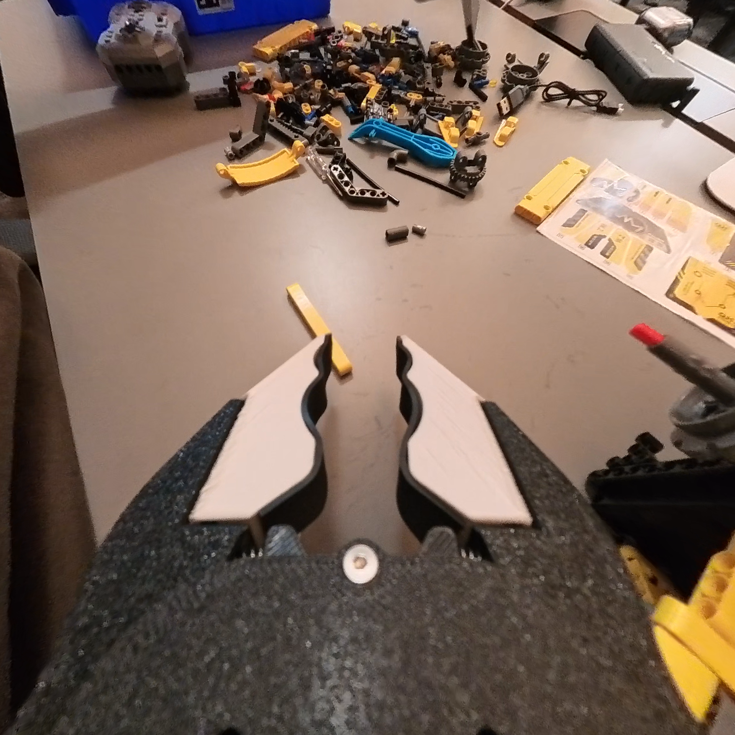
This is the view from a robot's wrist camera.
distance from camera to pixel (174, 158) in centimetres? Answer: 25.6 cm
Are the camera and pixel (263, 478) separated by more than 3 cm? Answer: yes
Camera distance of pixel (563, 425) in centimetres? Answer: 17.5 cm
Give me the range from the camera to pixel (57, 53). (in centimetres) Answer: 31.5 cm
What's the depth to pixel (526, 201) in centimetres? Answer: 24.4 cm
